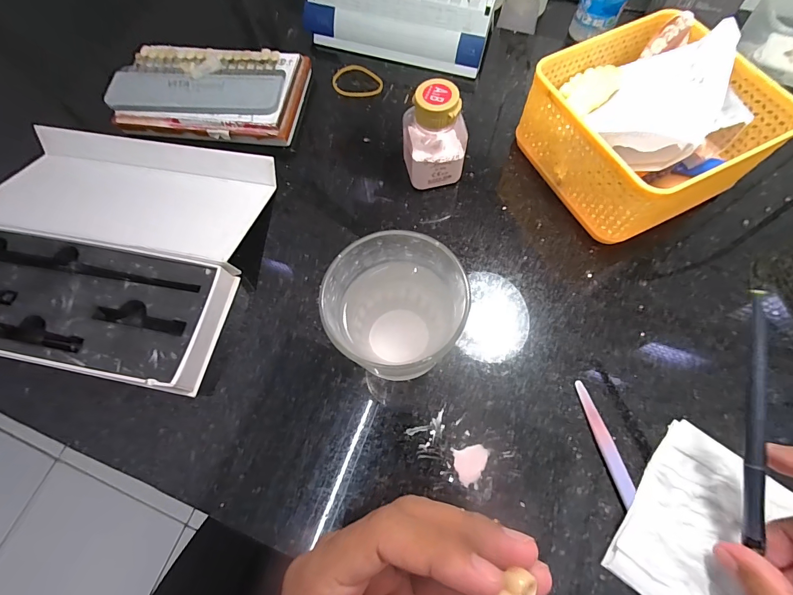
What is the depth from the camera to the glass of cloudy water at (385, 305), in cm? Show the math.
Edge pixels: (318, 305), (470, 305)
True span parallel to the image plane ≈ 8.7 cm
Apparent span = 470 - 318 = 152 px
Focal length ≈ 370 px
Depth = focal length · true span / apparent span = 370 · 8.7 / 152 = 21.2 cm
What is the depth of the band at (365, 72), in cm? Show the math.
Edge pixels: (331, 80), (383, 82)
True span parallel to the image plane ≈ 4.8 cm
Apparent span = √((383 - 331)² + (82 - 80)²) = 52 px
Depth = focal length · true span / apparent span = 370 · 4.8 / 52 = 34.2 cm
